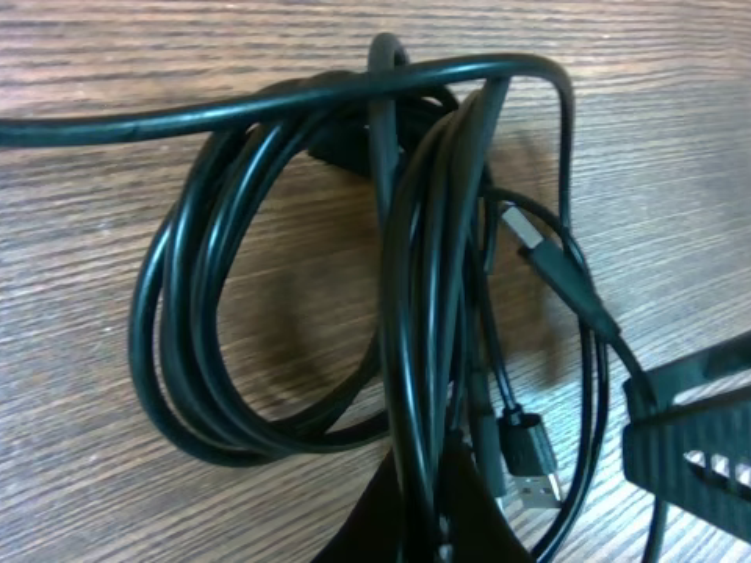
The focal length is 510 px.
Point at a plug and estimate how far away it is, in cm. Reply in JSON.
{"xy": [524, 444], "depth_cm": 13.7}
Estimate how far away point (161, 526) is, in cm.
11.3
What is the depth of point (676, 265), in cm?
21.4
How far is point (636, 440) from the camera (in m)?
0.125
